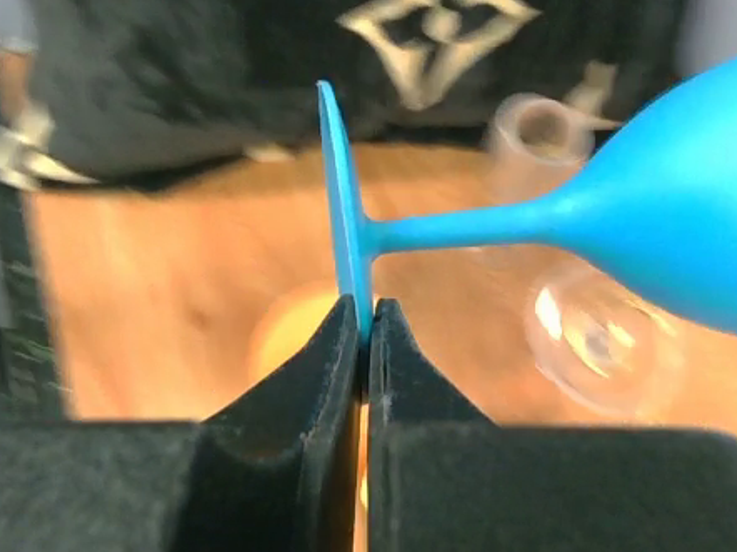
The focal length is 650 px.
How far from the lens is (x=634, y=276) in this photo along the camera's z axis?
15.1cm

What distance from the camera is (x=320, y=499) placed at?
63mm

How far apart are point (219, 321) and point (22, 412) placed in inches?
6.59

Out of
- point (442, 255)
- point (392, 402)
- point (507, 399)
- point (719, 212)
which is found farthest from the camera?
point (442, 255)

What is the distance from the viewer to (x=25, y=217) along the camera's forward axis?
0.60 m

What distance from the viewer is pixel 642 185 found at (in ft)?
0.47

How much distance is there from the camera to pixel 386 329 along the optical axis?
0.402ft

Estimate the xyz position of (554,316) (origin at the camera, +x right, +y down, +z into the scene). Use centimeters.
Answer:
(17.1, 3.6, 59.1)

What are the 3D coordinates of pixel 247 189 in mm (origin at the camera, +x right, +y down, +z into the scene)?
(-115, -84, 624)

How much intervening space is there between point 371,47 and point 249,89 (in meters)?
0.10

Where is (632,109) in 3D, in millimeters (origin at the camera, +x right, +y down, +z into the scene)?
(266, -167, 629)

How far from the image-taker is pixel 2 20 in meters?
0.70

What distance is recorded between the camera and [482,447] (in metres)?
0.03

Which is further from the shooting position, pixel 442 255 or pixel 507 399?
pixel 442 255

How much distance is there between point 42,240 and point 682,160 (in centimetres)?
58.2

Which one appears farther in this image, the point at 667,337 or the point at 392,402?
the point at 667,337

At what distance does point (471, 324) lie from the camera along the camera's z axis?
23.05 inches

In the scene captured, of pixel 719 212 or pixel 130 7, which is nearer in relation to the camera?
pixel 719 212

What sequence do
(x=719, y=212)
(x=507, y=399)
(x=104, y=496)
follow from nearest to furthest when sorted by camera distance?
(x=104, y=496) → (x=719, y=212) → (x=507, y=399)

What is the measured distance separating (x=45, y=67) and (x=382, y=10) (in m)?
0.26

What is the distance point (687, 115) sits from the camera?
0.14m

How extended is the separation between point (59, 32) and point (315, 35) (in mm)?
183

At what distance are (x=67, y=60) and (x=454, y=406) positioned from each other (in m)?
0.48
